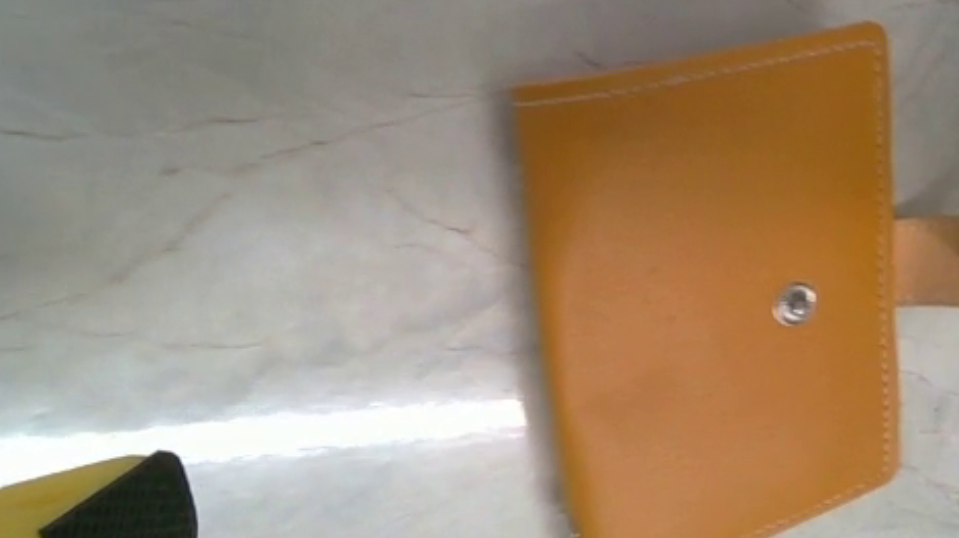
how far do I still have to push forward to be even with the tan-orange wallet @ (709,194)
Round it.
6 cm
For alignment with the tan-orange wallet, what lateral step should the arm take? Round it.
2 cm to the right
